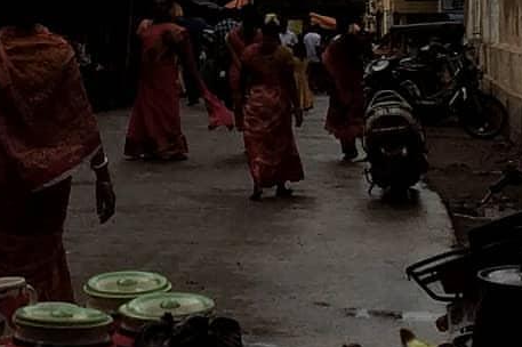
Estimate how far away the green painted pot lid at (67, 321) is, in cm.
309.8
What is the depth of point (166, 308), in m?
3.457
